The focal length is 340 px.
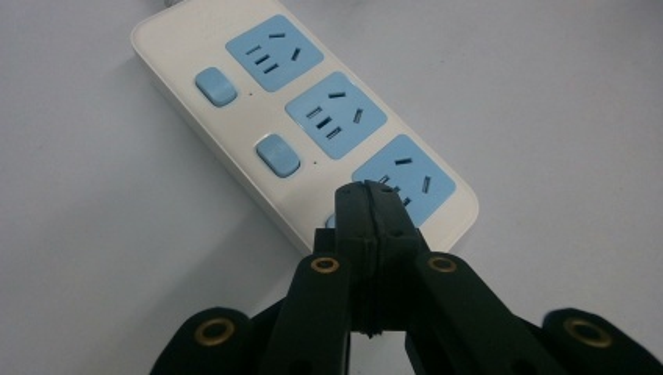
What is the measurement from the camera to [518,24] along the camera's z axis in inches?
8.92

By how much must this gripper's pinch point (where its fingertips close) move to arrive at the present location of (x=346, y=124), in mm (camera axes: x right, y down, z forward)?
(-3, -36, 36)

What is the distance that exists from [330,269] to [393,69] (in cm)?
16.2

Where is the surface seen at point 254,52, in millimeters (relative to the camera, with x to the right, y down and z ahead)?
(-36, -63, 157)

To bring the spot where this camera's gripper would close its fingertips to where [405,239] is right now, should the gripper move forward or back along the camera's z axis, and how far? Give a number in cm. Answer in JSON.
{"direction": "back", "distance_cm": 3.8}

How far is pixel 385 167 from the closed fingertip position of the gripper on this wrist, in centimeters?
3.8

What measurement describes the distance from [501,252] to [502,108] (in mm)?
87

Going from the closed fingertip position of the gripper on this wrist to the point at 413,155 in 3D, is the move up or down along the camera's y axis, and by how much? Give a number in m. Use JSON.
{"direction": "up", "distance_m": 0.022}

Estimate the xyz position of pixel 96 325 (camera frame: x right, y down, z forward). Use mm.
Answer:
(-96, 56, 138)

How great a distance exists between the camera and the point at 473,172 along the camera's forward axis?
0.184 m

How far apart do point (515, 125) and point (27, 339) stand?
256 millimetres

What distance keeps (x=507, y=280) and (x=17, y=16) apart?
28.7 centimetres

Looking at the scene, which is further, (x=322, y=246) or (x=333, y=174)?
(x=333, y=174)

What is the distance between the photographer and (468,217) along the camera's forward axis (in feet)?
0.470

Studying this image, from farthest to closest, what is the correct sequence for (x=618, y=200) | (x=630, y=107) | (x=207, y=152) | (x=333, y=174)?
(x=630, y=107) > (x=618, y=200) > (x=207, y=152) > (x=333, y=174)

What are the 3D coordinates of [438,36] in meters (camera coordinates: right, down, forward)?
(0.068, -0.096, 0.213)

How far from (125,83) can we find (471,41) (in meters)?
0.204

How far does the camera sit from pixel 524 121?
0.200 m

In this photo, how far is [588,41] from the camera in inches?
9.05

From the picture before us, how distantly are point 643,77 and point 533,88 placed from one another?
8.4 centimetres

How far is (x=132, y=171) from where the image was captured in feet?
0.523

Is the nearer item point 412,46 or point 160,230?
point 160,230

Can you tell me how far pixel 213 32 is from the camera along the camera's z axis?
0.157 m

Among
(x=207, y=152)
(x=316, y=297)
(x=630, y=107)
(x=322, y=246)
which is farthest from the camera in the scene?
(x=630, y=107)

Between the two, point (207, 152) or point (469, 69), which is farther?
point (469, 69)

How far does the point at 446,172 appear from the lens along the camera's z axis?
14.9 cm

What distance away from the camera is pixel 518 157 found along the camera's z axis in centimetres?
19.1
